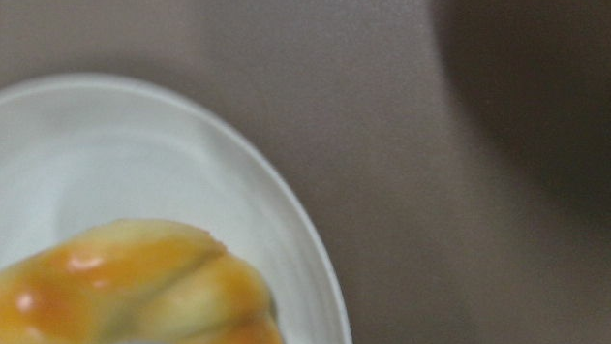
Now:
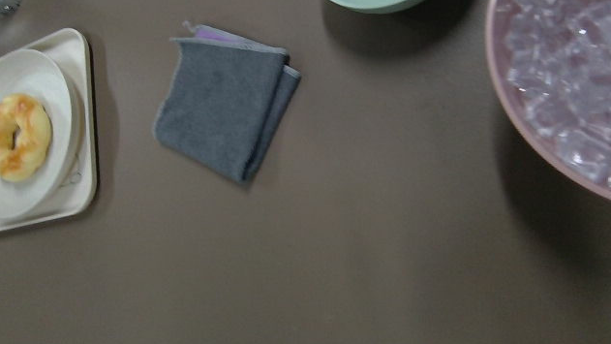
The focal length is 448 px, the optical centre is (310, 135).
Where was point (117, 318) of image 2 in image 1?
out of view
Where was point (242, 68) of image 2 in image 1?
out of view
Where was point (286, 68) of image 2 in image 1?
out of view
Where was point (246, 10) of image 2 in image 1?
out of view
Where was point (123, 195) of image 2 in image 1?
out of view
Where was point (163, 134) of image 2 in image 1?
out of view
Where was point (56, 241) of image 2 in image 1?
out of view
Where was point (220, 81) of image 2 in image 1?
out of view
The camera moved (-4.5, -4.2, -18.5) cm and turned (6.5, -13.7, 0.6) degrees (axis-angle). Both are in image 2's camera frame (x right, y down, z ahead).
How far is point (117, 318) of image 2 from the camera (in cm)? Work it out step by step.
Same point in image 1: out of view, so can't triangulate
Depth by eye ≈ 45.0 cm
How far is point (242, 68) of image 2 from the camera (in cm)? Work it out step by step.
Same point in image 1: out of view, so can't triangulate
Depth by eye ≈ 42.1 cm
